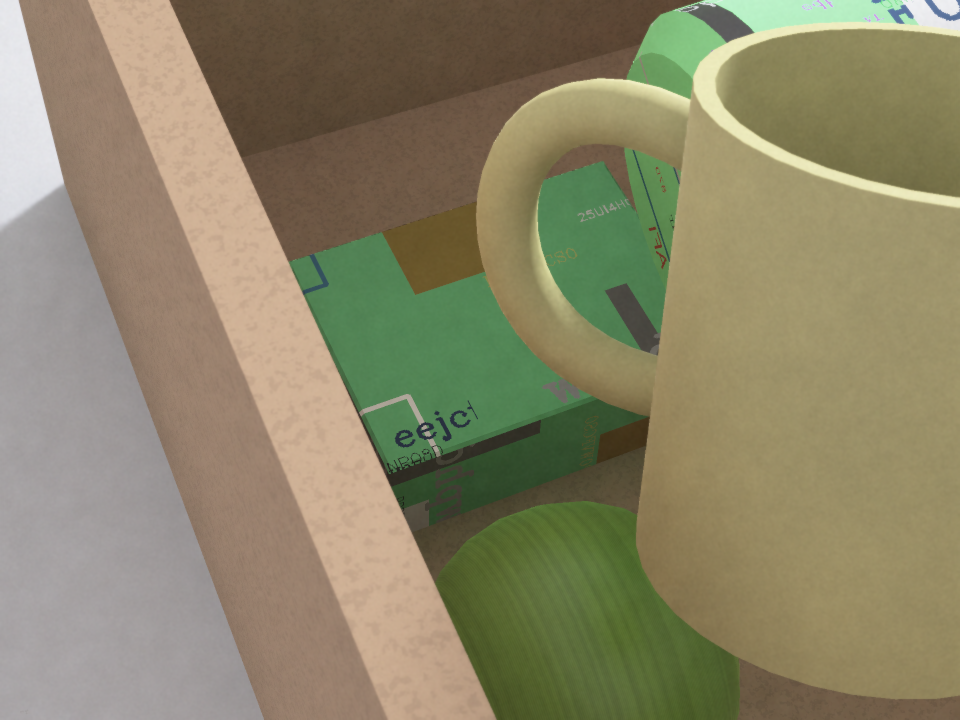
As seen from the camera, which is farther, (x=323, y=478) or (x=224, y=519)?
(x=224, y=519)

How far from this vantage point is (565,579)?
12.80 inches

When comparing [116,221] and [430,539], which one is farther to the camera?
[430,539]

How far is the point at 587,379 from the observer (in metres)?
0.28

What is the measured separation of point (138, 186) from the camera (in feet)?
0.93

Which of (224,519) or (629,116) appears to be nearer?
(629,116)

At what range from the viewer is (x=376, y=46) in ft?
1.52

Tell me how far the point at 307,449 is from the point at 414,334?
18.3cm

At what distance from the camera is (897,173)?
0.918 feet

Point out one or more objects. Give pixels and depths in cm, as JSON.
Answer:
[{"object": "box", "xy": [464, 359], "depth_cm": 40.0}]

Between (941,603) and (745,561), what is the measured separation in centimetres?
2.7

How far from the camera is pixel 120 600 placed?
15.67 inches

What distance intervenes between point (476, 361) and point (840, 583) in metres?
0.17

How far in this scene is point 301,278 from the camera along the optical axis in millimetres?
412

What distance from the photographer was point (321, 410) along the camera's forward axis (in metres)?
0.22

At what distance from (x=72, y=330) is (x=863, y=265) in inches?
10.60

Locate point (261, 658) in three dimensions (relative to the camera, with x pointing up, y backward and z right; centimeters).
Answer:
(-5.7, -33.9, -4.2)

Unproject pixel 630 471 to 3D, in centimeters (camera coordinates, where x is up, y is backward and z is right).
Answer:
(-2.6, -41.8, 3.6)
